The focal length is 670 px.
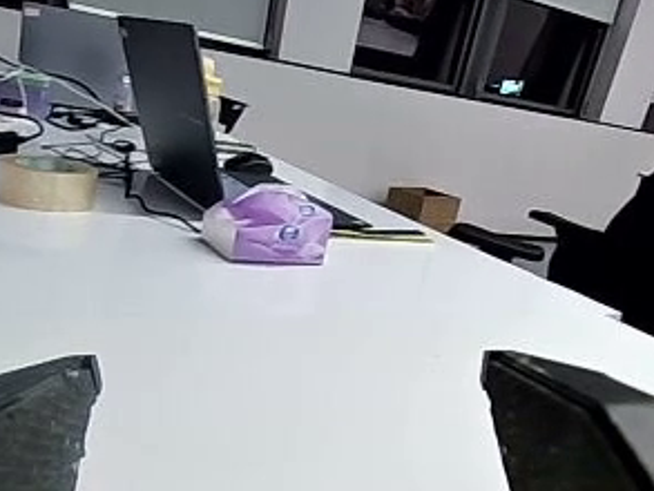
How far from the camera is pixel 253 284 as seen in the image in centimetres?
64.9

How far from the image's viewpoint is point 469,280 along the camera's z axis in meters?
0.842

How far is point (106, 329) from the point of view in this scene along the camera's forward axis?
1.565 ft

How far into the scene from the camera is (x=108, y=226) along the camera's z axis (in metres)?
0.743

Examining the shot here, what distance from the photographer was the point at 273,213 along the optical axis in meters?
0.718

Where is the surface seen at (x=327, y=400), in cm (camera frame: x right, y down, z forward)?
(0.0, 10.3, 44.1)

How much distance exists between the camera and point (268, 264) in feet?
2.379

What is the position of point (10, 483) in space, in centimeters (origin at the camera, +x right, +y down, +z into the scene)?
(-3.5, 2.6, 6.9)

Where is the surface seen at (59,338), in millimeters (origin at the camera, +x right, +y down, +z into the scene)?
(-184, 63, 448)

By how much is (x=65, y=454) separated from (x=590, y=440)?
6.4 cm

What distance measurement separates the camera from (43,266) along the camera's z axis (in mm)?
578

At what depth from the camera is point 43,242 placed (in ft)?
2.107

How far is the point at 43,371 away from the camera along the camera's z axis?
8.3 centimetres

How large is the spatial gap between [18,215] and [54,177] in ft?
0.209
